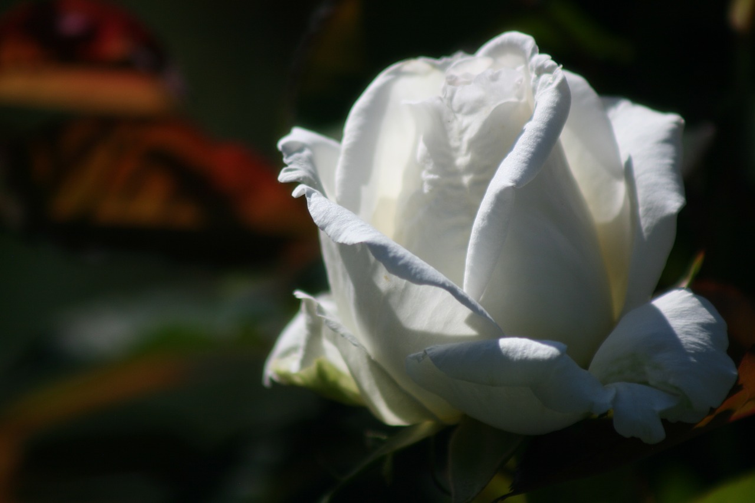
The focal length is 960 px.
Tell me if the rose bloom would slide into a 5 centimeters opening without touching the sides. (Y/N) N.
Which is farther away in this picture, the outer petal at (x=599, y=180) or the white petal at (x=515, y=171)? The outer petal.
